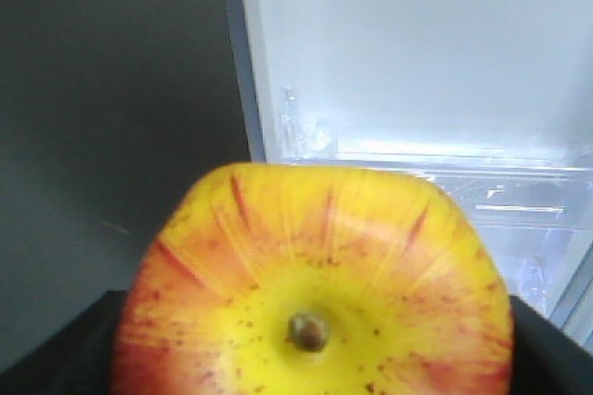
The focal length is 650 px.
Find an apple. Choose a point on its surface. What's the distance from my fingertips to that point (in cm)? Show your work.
Where the fingertips would meet: at (318, 339), depth ≈ 12.0 cm
Apple: at (314, 337), depth ≈ 9.5 cm
Ahead = object depth - fingertip depth = 9.5 - 12.0 = -2.5 cm
Right of the fingertips ≈ -0.1 cm
Down from the fingertips ≈ -0.7 cm
Distance = √(ahead² + right² + down²) = √((-2.5)² + (-0.1)² + (-0.7)²) = 2.6 cm
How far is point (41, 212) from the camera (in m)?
1.40
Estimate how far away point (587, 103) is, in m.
0.57
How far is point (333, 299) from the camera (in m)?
0.10
